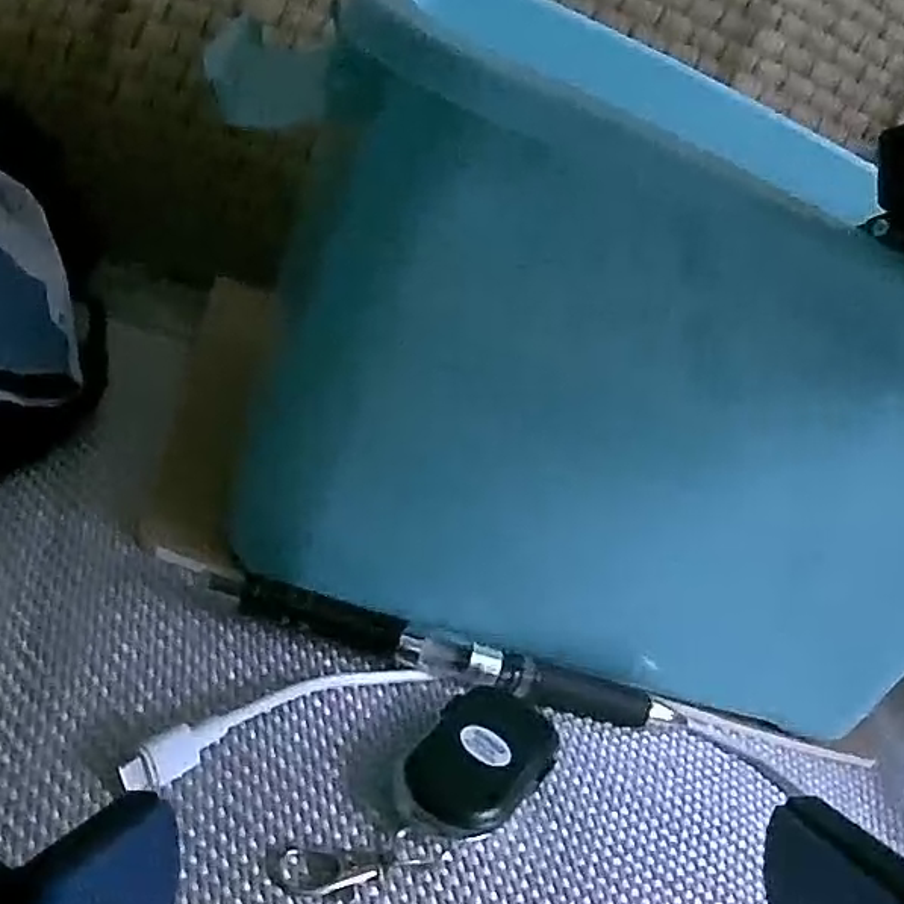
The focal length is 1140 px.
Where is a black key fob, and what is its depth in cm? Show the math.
Position in the image: (488, 748)
Edge pixels: (430, 731), (520, 805)
Size in the image = sqrt((520 - 430)**2 + (805 - 731)**2) = 117 px
Actual size ~ 2.8 cm
Distance = focal length * actual size / size in the image = 1140 * 2.8 / 117 = 27.3 cm
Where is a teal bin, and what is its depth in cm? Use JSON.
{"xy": [606, 392], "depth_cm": 26.1}
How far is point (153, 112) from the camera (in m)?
0.42
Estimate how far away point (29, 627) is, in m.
0.25
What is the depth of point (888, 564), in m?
0.30
